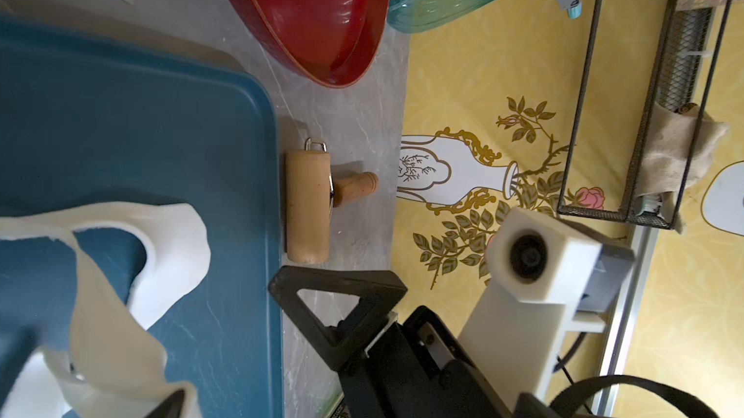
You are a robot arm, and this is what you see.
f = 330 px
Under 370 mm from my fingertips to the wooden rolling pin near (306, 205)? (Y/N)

Y.

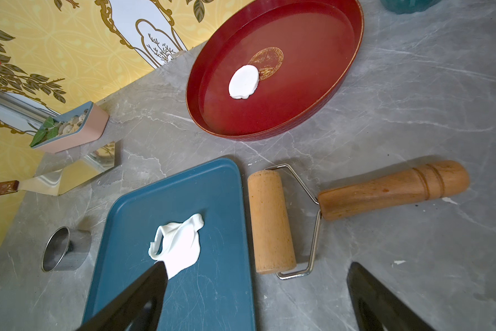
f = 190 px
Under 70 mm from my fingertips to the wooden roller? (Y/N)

N.

